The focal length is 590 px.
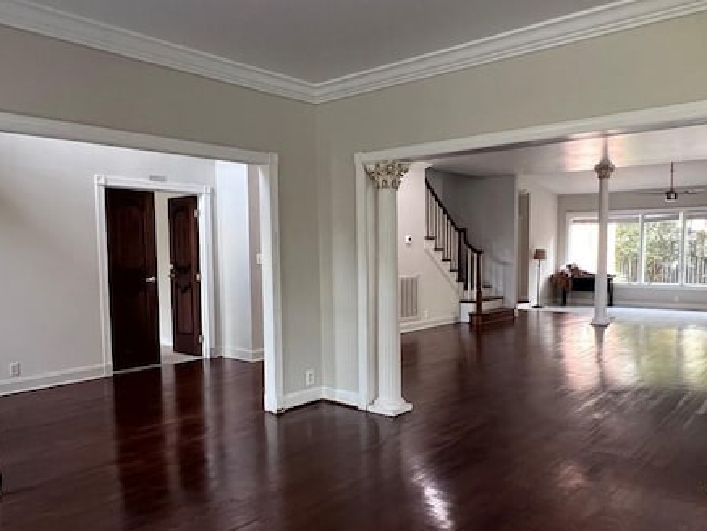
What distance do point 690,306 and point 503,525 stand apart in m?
11.5

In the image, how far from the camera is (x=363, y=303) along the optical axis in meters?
4.88

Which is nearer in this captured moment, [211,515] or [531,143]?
[211,515]

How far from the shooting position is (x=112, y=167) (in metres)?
6.56

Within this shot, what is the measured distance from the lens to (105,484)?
3486 millimetres

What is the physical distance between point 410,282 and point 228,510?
676 cm

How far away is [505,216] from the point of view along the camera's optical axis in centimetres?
1149

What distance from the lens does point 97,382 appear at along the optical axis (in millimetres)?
6169

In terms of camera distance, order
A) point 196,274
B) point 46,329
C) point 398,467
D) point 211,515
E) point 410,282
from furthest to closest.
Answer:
point 410,282 → point 196,274 → point 46,329 → point 398,467 → point 211,515

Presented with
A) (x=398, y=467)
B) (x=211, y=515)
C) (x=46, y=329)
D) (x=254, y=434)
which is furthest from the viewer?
(x=46, y=329)

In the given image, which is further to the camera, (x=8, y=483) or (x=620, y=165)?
(x=620, y=165)

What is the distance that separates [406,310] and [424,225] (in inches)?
57.9

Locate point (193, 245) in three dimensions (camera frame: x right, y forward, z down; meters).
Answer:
(-2.03, 7.59, -0.25)

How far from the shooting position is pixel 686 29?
3.22 metres

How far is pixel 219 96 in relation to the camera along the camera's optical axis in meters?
4.43

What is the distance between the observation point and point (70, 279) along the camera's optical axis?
620 cm

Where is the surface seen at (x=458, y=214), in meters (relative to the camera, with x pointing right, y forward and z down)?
(2.17, 12.09, -1.03)

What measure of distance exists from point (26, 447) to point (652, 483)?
4.13 metres

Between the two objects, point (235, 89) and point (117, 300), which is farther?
point (117, 300)

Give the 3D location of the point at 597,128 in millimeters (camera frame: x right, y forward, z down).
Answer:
(1462, 3517, -813)

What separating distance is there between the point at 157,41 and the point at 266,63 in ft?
2.61

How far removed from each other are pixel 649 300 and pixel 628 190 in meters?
2.53

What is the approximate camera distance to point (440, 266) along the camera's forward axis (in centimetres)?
1023
